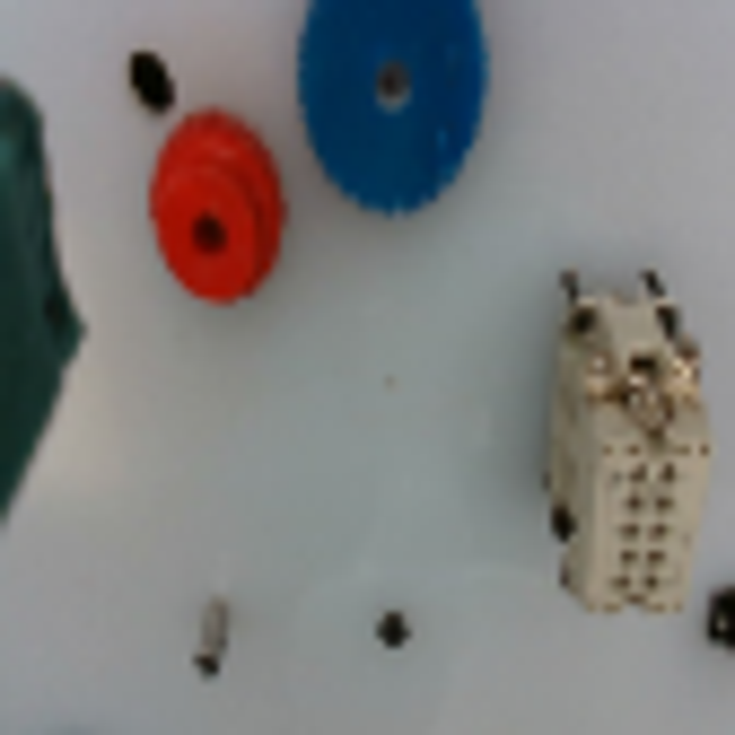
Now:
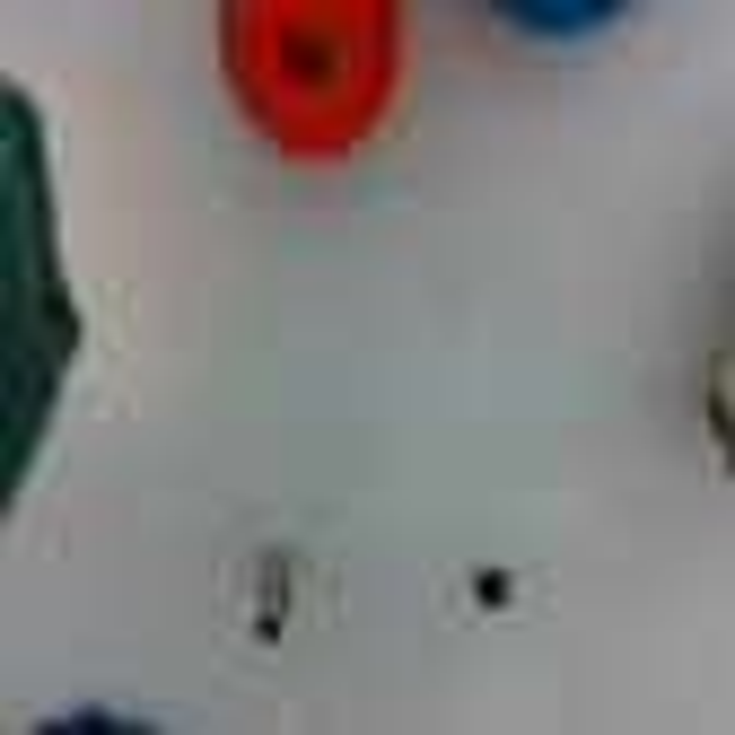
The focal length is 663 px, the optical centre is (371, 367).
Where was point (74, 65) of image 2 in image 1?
out of view
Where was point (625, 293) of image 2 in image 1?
out of view
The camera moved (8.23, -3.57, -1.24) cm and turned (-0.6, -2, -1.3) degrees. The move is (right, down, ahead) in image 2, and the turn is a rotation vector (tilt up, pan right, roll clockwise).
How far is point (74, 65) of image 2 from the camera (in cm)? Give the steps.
Same point in image 1: out of view, so can't triangulate
Estimated depth ≈ 26.9 cm
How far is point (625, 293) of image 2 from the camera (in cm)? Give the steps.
Same point in image 1: out of view, so can't triangulate
Estimated depth ≈ 27.8 cm
